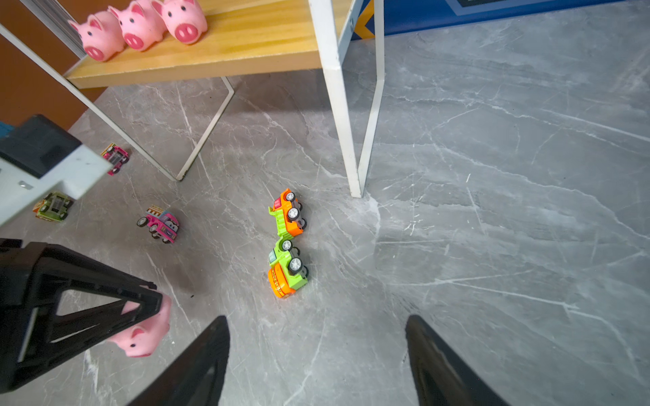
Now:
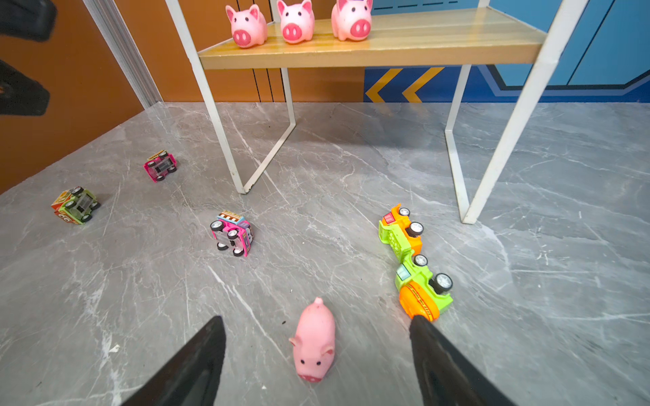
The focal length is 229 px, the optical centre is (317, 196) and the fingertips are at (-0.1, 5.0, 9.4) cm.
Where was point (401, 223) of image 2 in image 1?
[284, 208]
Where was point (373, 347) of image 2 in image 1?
[249, 313]
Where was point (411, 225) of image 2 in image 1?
[289, 211]
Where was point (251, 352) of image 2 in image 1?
[168, 318]
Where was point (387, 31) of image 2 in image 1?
[232, 15]
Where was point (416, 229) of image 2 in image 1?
[292, 215]
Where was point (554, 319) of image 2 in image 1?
[392, 286]
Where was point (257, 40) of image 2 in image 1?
[112, 50]
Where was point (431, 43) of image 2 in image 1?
[243, 49]
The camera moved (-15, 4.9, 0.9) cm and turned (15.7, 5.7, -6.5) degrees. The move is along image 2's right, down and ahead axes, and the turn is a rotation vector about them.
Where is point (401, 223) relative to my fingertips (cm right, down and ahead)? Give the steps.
Match in image 1: (284, 208)
Lens distortion: small
With the camera's turn undone = (284, 208) rotated by (-15.7, -5.7, 6.5) degrees = (253, 269)
Shift in x = 253 - 401 = -148 px
Pixels from centre = 253 - 317 = -64 px
Depth = (focal length * move right - pixels from centre * move ahead) / shift = (229 * (-15) - (-64) * 0.9) / (-148) = (-3435 - (-57.6)) / (-148) = -3377.4 / (-148) = 22.8 cm
Right of the camera ≈ 8.4 cm
Down from the camera ≈ 2.5 cm
From the fingertips = (right, down, depth) - fingertips = (8.4, 2.5, 22.8) - (-0.1, 5.0, 9.4) = (8.5, -2.5, 13.4) cm
Between the fingers? no
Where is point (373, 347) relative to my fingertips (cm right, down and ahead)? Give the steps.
Match in image 1: (249, 313)
Lens distortion: small
With the camera's turn undone = (249, 313) rotated by (-15.7, -5.7, 6.5) degrees = (185, 403)
Shift in x = 185 - 373 = -188 px
Pixels from centre = 185 - 317 = -132 px
Depth = (focal length * move right - pixels from centre * move ahead) / shift = (229 * (-15) - (-132) * 0.9) / (-188) = (-3435 - (-118.8)) / (-188) = -3316.2 / (-188) = 17.6 cm
Right of the camera ≈ 4.4 cm
Down from the camera ≈ 10.9 cm
From the fingertips = (right, down, depth) - fingertips = (4.4, 10.9, 17.6) - (-0.1, 5.0, 9.4) = (4.5, 5.9, 8.2) cm
Between the fingers? no
